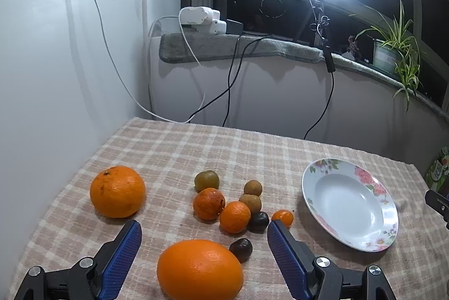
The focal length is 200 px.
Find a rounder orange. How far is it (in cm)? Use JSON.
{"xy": [234, 219], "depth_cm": 20.9}
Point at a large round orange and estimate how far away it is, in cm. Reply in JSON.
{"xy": [200, 274], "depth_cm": 13.3}
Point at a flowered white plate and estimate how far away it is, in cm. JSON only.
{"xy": [346, 200], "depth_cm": 25.2}
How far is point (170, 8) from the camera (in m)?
0.513
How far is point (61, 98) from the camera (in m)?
0.241
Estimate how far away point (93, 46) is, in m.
0.278
